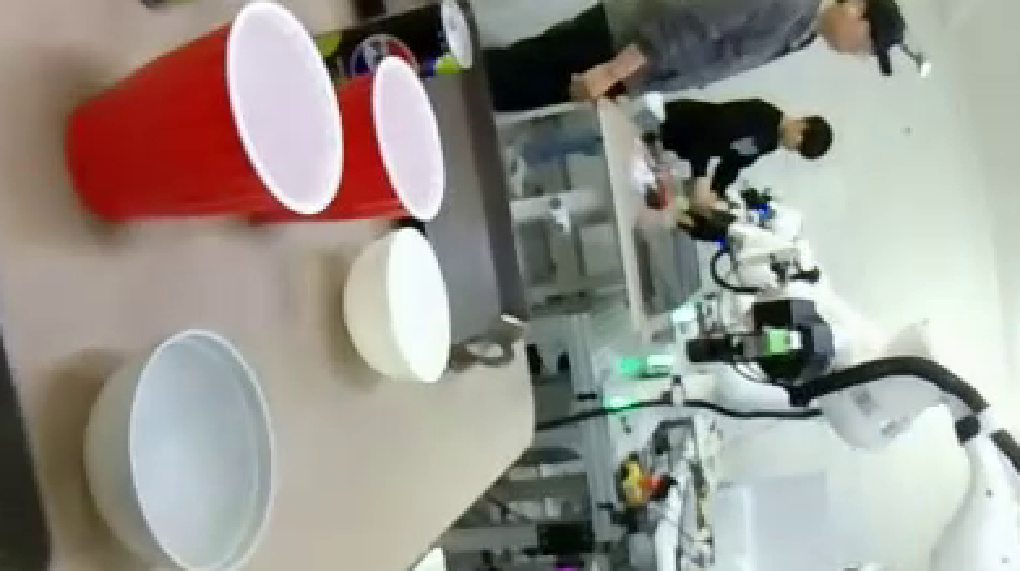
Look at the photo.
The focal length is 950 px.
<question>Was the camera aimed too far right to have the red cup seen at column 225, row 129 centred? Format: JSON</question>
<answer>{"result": "yes"}</answer>
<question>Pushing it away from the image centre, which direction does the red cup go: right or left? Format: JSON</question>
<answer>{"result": "left"}</answer>
